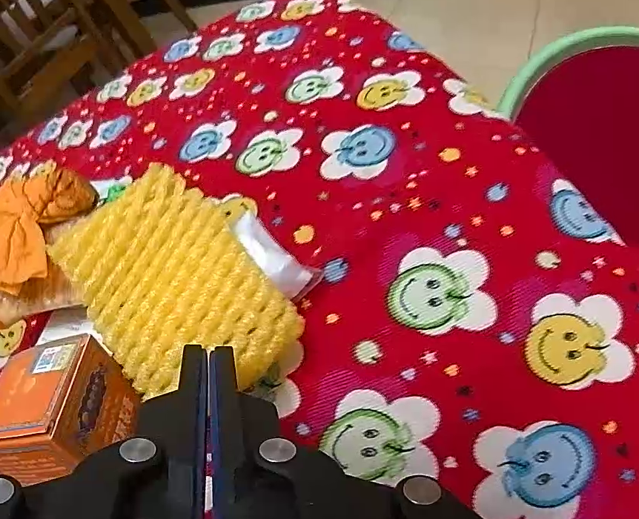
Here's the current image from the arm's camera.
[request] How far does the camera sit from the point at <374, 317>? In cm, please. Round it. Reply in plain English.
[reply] Close to 16 cm.
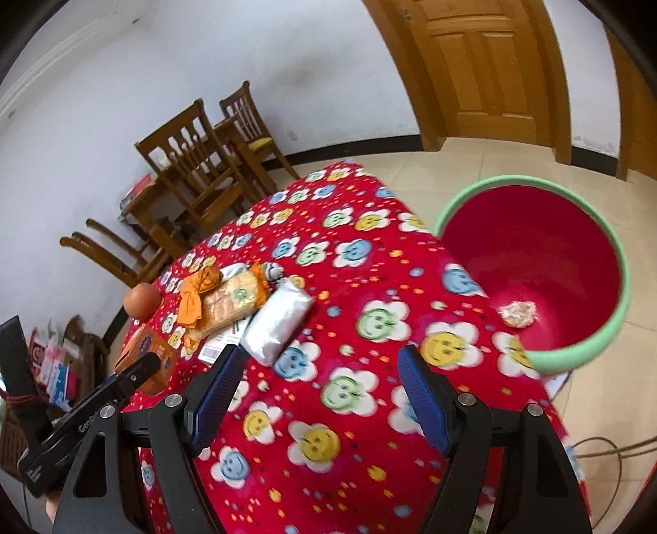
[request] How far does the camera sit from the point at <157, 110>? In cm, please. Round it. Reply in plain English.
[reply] Close to 168 cm.
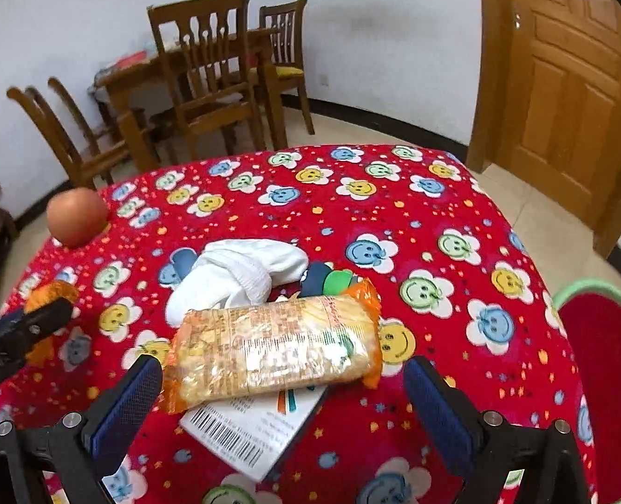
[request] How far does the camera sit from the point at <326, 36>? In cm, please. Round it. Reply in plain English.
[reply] Close to 155 cm.
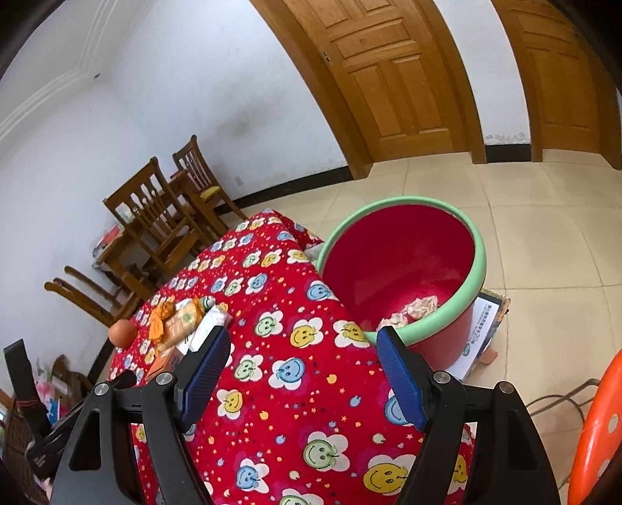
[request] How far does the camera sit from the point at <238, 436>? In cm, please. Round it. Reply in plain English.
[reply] Close to 18 cm.
